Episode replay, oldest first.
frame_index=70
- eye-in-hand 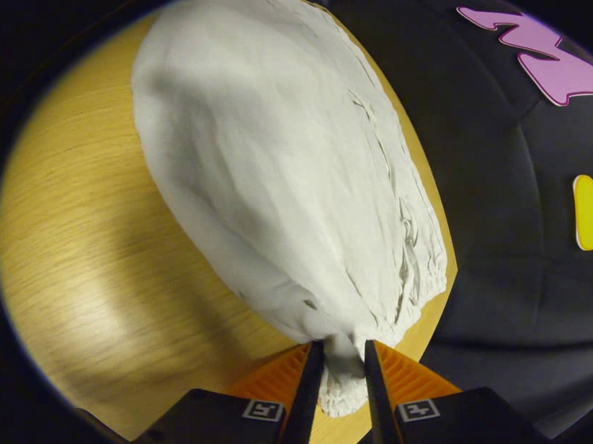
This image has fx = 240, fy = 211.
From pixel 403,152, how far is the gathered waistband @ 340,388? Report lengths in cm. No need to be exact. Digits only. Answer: 35
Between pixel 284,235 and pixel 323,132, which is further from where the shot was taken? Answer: pixel 323,132
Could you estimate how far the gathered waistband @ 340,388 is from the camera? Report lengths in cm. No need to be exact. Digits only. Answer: 10
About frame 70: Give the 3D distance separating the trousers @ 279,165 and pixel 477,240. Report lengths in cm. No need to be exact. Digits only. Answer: 52
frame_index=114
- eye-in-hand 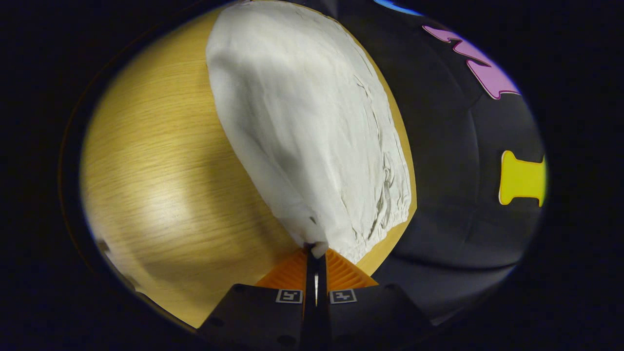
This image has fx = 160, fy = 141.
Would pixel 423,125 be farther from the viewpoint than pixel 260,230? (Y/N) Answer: Y.
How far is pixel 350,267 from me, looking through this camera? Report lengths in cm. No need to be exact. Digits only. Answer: 10
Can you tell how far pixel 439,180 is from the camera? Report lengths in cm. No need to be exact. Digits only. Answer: 39
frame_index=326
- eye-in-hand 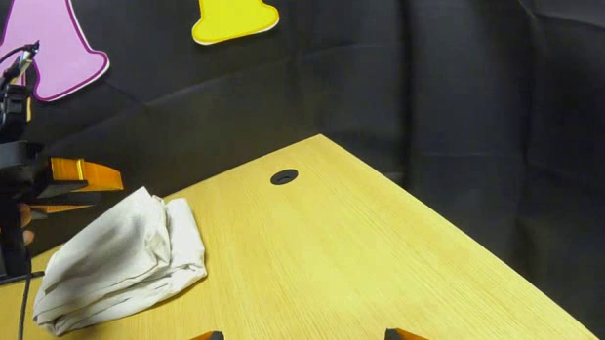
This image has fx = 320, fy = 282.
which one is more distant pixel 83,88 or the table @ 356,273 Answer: pixel 83,88
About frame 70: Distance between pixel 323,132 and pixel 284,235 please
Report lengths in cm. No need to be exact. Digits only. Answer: 11
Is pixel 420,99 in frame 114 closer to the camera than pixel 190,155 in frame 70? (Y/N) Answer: N.
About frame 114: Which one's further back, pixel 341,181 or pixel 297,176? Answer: pixel 341,181
